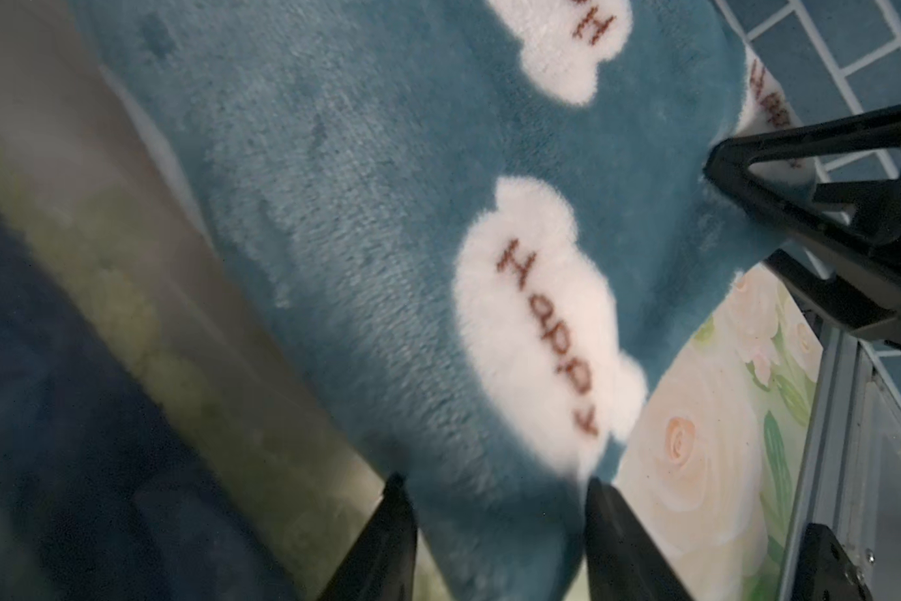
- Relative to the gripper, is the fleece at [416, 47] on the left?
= Yes
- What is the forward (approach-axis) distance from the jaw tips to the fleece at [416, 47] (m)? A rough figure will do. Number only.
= 0.05
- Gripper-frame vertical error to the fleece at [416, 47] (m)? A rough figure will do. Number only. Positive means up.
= 0.08
